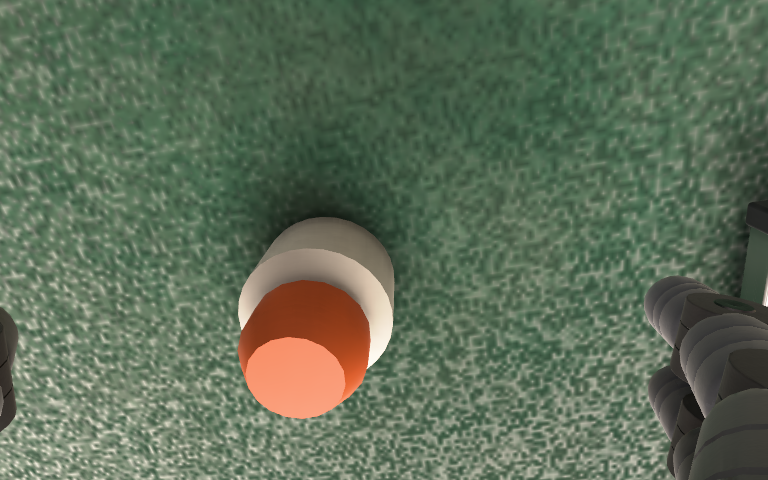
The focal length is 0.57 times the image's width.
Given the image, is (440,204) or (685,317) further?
(440,204)

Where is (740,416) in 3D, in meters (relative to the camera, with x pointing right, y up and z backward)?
(0.056, -0.028, -0.070)

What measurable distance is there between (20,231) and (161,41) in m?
0.142

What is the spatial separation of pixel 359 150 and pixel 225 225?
3.42 inches

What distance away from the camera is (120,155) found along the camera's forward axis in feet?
0.771

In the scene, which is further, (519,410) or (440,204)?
(519,410)

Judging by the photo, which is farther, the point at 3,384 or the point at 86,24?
the point at 86,24

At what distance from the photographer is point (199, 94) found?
0.222 metres

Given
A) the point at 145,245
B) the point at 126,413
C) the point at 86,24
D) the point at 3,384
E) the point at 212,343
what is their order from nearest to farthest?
the point at 3,384
the point at 86,24
the point at 145,245
the point at 212,343
the point at 126,413

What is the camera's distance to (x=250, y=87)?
0.220 meters

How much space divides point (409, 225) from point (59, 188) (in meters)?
0.193

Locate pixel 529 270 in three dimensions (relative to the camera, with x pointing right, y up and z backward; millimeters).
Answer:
(82, -17, -251)

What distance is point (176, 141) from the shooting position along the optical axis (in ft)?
0.758

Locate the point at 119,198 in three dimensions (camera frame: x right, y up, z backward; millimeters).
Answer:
(-146, 23, -244)

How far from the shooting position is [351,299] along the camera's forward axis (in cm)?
19.7

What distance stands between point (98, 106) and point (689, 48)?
0.289m

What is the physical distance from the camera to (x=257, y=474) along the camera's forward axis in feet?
1.048

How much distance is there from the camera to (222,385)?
0.290 m

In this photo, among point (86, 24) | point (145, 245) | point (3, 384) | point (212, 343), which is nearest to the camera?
point (3, 384)

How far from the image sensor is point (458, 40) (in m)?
0.208

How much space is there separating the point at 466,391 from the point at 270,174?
0.593 feet

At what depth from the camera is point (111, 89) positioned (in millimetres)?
223

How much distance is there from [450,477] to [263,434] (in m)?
0.134
